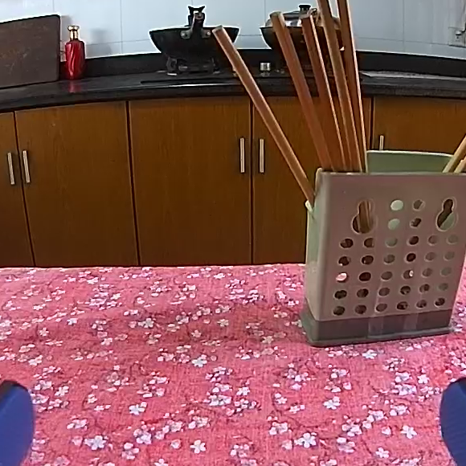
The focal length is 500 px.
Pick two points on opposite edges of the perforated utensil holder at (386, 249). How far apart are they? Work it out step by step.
True size ≈ 15.7 cm
Edge pixels: (385, 340), (398, 151)
Apparent size = √((398 − 385)² + (340 − 151)²) = 189 px
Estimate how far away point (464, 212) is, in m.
0.356
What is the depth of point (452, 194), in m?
0.348
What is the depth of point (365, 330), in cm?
39.3
